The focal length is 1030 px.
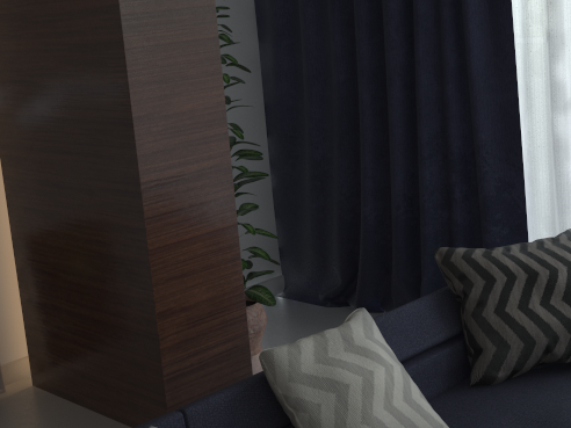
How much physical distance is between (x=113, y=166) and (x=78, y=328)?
84cm

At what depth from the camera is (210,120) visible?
13.2 feet

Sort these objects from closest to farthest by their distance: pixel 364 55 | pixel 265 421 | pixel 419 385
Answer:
1. pixel 265 421
2. pixel 419 385
3. pixel 364 55

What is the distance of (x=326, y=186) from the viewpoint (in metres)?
5.43

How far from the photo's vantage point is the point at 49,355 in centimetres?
459

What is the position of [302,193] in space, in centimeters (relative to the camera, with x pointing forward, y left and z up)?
(559, -9, 12)

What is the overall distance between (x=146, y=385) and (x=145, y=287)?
42 cm

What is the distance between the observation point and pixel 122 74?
12.3 feet

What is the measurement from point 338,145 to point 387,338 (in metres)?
1.99

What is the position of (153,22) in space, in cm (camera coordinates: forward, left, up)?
(377, 49, 71)

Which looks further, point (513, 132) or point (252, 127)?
point (252, 127)

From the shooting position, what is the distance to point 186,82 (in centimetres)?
391

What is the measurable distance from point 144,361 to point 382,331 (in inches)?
42.9

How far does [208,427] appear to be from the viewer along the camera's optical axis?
286 centimetres

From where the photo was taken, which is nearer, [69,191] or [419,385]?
[419,385]

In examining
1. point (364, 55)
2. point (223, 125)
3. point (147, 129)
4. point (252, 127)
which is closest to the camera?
point (147, 129)

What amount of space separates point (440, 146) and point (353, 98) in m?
0.58

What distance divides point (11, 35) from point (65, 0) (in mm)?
465

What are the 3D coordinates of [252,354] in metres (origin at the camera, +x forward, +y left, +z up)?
(4.90, 0.16, -0.67)

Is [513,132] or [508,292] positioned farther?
[513,132]

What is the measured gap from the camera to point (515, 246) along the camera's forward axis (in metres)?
3.69

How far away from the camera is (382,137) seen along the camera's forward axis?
5111 mm

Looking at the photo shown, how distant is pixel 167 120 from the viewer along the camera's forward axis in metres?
3.86
